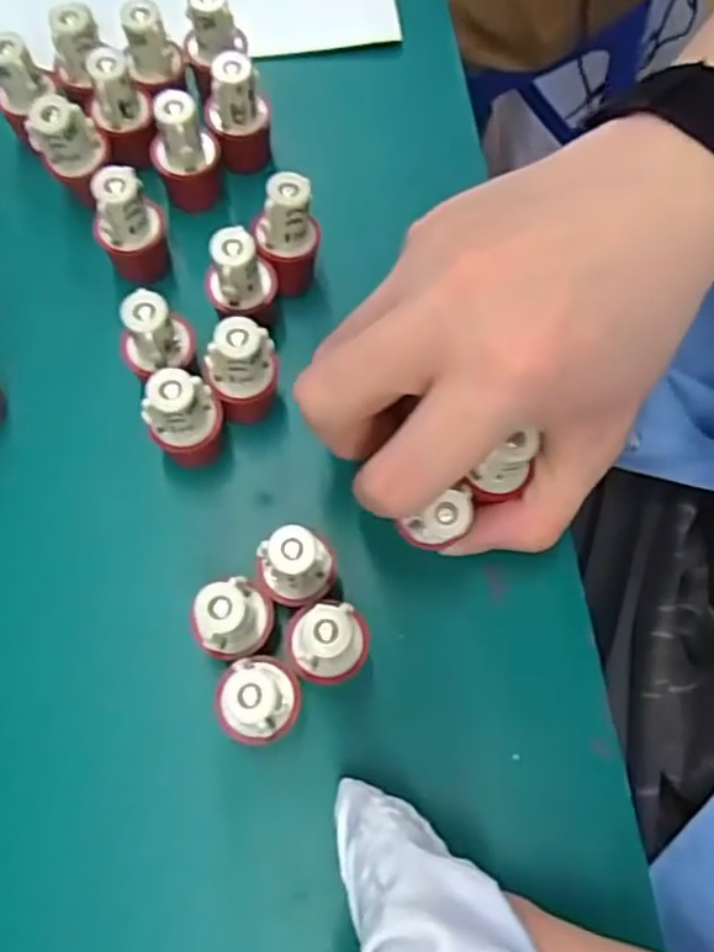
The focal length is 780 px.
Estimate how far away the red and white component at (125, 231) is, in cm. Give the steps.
Endpoints: (126, 165), (134, 283)
Physical size ≈ 4.0 cm
Apparent size = sqrt((134 - 126)^2 + (283 - 165)^2) = 118 px
Distance from the camera = focal length * physical size / apparent size = 780 * 4.0 / 118 = 26.4 cm
